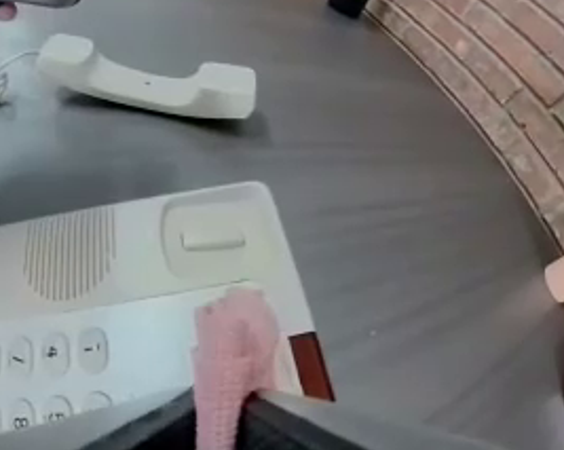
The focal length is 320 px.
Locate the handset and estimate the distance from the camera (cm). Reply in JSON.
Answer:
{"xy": [146, 83], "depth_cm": 26.4}

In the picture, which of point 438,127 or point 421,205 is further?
point 438,127

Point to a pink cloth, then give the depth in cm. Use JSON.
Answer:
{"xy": [227, 408], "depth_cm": 8.7}

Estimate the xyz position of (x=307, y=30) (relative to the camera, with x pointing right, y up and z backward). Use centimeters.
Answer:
(5.4, 34.3, -51.9)

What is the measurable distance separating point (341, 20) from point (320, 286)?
625 millimetres

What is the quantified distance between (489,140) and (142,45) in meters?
0.609

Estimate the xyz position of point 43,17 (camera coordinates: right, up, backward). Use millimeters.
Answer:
(-297, 276, -295)

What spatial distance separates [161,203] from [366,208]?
0.700 feet

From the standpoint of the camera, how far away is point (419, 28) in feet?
2.075

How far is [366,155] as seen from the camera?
1.200ft

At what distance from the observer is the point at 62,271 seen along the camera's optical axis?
13.2cm

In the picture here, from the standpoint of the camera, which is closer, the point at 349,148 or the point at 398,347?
the point at 398,347

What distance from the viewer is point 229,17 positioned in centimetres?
44.3

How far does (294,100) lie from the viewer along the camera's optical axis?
1.221ft

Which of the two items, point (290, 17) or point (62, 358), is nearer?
point (62, 358)

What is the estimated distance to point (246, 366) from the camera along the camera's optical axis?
9.3cm

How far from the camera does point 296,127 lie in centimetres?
34.2

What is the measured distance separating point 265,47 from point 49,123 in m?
0.318

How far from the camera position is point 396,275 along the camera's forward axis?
284 mm
